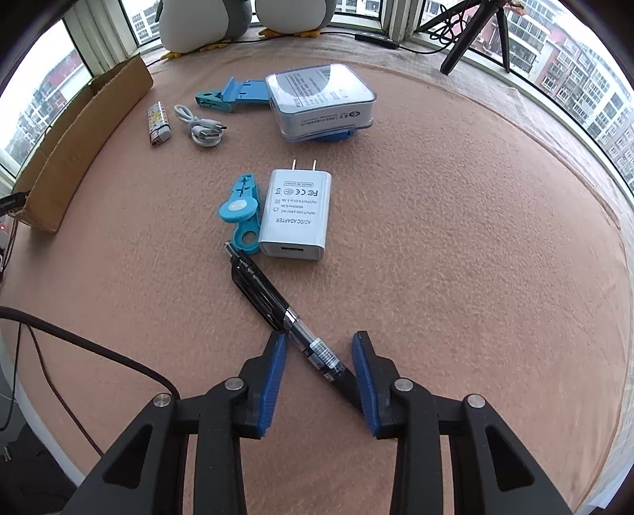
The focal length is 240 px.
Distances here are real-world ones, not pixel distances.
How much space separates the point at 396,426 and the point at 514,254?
163mm

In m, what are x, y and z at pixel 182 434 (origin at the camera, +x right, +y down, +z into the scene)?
(-0.046, 0.055, 0.061)

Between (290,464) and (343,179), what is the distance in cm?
18.4

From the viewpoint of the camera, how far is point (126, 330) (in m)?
0.131

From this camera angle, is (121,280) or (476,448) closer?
(476,448)

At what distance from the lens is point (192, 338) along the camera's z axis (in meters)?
0.131

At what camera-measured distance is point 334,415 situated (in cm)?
11.8

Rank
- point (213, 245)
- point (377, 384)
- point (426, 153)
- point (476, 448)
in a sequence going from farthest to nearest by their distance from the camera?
point (426, 153) → point (213, 245) → point (377, 384) → point (476, 448)

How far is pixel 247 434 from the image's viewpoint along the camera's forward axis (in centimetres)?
6.3

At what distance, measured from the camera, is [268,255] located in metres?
0.139

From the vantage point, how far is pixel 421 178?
16.0 cm

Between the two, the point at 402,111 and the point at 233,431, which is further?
the point at 402,111

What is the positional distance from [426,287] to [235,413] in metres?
0.122

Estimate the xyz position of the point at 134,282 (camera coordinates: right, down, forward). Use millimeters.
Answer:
(-132, 6, 141)

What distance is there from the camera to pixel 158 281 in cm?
14.1

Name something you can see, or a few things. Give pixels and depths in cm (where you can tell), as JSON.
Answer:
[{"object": "blue clip", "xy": [242, 210], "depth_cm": 12.0}, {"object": "white AC adapter", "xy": [295, 214], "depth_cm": 12.6}, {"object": "blue stand", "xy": [234, 93], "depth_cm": 17.5}, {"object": "lighter", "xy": [159, 123], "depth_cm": 17.4}, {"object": "box", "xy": [79, 131]}, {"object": "black pen", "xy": [270, 293], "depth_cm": 12.9}]

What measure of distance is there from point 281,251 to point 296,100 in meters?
0.104

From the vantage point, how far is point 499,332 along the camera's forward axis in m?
0.128
